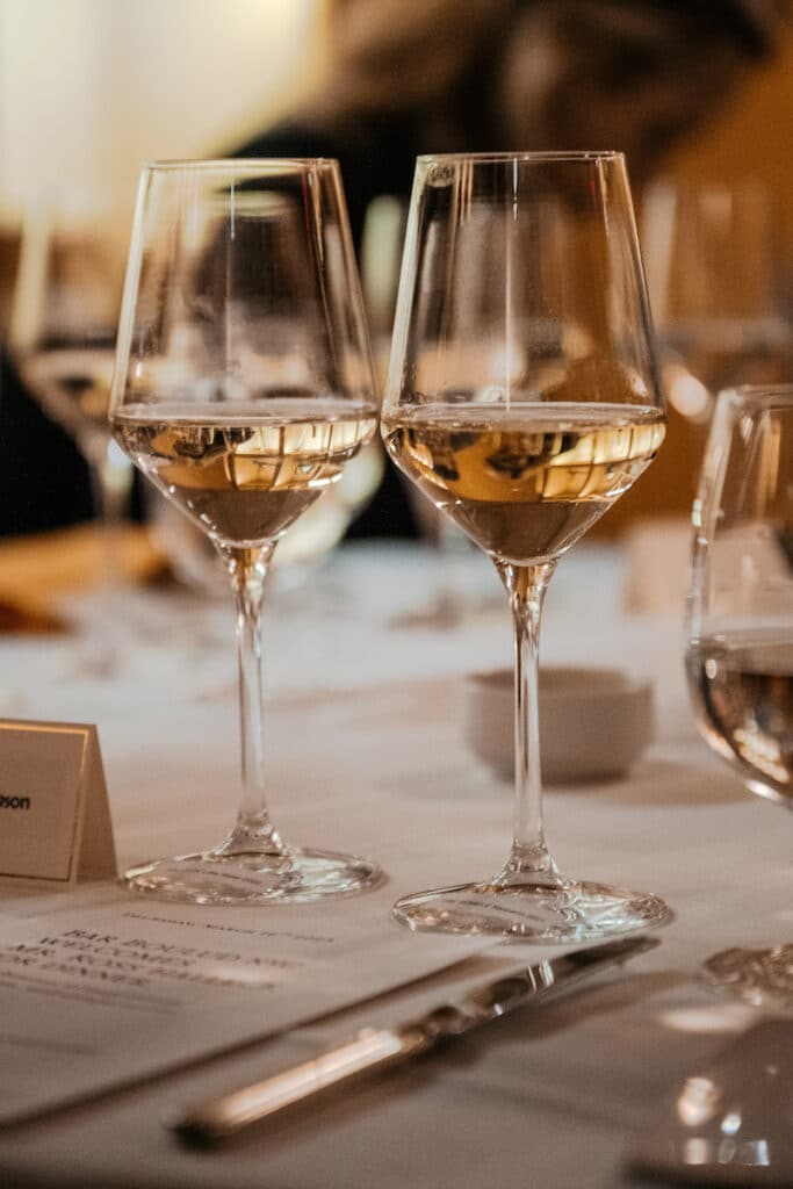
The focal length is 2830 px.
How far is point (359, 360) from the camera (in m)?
0.958
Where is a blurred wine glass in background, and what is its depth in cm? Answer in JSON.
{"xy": [77, 372], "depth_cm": 146.2}
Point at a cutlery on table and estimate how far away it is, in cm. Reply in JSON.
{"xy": [395, 1043], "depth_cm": 74.1}
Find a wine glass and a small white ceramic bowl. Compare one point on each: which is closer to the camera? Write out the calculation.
Wine glass: at (525, 444), depth: about 88.1 cm
Small white ceramic bowl: at (568, 723), depth: about 107.3 cm
Compare the depths: 88.1 < 107.3
Closer to the camera: wine glass
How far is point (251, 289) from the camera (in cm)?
94.9
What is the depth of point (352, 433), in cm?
95.3
